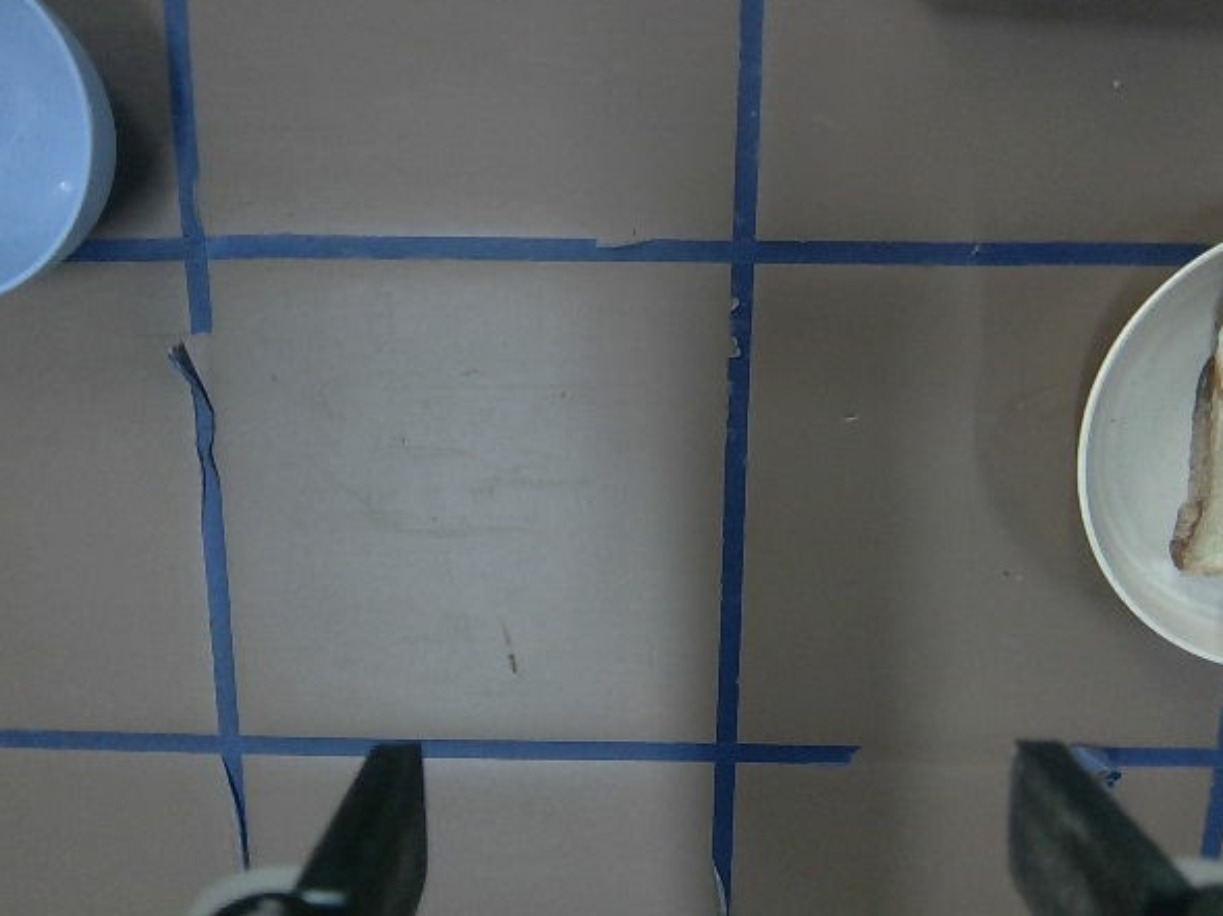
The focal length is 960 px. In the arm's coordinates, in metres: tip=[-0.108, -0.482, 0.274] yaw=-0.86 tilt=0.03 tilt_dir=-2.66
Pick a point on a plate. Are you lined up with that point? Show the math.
Plate: pixel (1134, 447)
Spot straight below the gripper: (671, 458)
Offset right in the image ≈ 0.207 m
Offset up in the image ≈ 0.001 m
Image right, in the arm's axes = (cos(yaw), sin(yaw)) = (cos(-0.86), sin(-0.86)) = (0.652, -0.758)
Image up, in the arm's axes = (-sin(yaw), cos(yaw)) = (0.758, 0.652)
Move = offset right × image right + offset up × image up = 0.207 × (0.652, -0.758) + 0.001 × (0.758, 0.652) = (0.136, -0.156) m
Target = tip + move = (-0.108, -0.482) + (0.136, -0.156) = (0.028, -0.638) m
Length of the move = √(0.136² + (-0.156)²) = 0.207 m
Lined up (within 0.02 m)? 0.207 ≥ 0.02, so no
